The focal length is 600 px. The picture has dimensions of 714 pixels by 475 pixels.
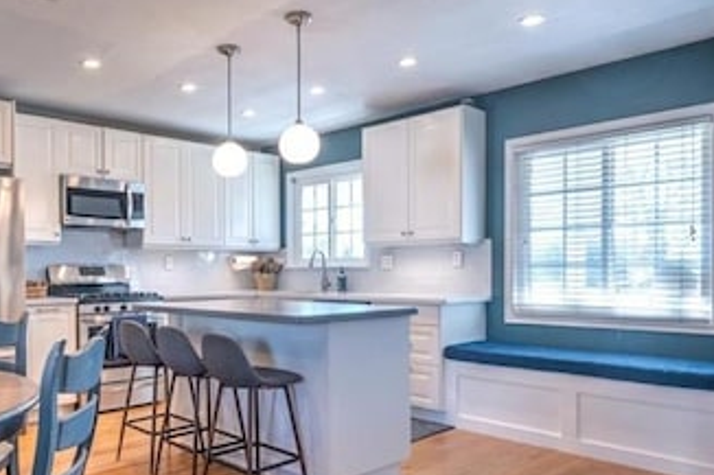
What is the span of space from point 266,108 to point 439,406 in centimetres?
270

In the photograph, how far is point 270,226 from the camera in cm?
615

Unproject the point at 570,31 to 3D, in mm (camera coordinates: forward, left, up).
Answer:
(3791, -1144, 1140)

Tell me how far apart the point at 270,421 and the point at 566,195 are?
2.67 metres

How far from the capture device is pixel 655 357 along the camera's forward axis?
161 inches

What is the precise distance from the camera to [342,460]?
9.50 feet

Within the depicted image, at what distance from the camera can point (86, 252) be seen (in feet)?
16.2

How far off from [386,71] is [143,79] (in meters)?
1.67

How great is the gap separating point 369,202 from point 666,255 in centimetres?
212

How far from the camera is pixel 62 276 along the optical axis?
4616 millimetres

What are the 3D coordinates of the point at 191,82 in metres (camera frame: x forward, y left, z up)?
(4.22, 1.19, 1.10)

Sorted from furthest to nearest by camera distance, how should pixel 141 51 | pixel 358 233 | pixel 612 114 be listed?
pixel 358 233 > pixel 612 114 > pixel 141 51

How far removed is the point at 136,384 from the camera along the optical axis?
14.9 ft

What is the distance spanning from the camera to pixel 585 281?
446 cm

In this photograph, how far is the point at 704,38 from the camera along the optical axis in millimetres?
4048

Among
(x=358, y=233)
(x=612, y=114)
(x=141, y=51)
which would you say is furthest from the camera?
(x=358, y=233)

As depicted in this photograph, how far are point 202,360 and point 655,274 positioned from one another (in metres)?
2.91

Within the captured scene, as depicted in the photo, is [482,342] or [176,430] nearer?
[176,430]

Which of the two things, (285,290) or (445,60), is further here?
(285,290)

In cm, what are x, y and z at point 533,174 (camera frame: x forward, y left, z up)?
(476, -122, 44)

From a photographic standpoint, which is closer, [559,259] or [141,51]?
[141,51]

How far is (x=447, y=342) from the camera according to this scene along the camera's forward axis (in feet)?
14.9

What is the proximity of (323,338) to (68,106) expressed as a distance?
10.5 feet
